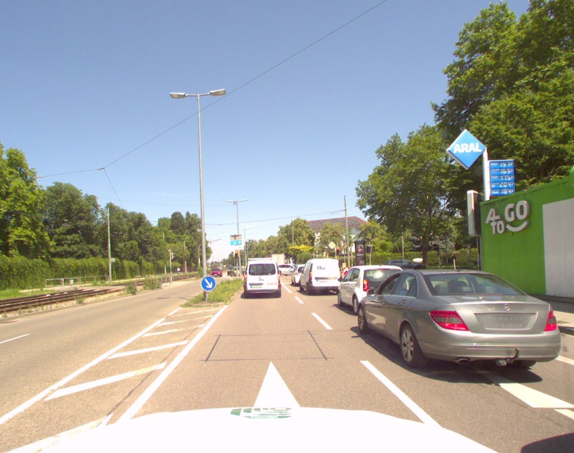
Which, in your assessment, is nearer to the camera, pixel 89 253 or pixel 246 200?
pixel 246 200

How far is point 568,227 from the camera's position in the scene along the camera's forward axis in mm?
12720

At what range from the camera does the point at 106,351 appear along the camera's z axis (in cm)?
647

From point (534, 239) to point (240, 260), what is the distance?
100.0 ft

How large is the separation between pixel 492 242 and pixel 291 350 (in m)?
13.2

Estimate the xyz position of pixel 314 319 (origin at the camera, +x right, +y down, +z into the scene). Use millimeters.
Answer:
(729, 2561, 10363)

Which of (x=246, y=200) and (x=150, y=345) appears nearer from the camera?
(x=150, y=345)

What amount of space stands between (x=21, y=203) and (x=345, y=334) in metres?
36.6

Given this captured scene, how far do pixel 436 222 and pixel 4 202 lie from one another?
5027 centimetres

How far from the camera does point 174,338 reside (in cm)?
783

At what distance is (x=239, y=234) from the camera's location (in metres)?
41.3

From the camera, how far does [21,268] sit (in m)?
32.1

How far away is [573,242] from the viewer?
1251 cm

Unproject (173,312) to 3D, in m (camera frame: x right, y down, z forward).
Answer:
(-3.94, 2.93, 12.43)

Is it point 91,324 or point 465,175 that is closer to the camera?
point 91,324

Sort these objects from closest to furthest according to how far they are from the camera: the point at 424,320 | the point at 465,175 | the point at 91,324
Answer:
the point at 424,320 → the point at 91,324 → the point at 465,175

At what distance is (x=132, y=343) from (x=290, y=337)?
3324 mm

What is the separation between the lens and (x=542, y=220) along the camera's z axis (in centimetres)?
1381

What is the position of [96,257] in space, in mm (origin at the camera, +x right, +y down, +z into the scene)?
(-27707, 4434, 52149)

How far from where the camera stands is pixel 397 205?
203 feet

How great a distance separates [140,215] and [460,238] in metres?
65.1

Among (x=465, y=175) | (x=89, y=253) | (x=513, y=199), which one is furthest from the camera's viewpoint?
(x=89, y=253)

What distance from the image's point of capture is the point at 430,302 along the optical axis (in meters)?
5.20
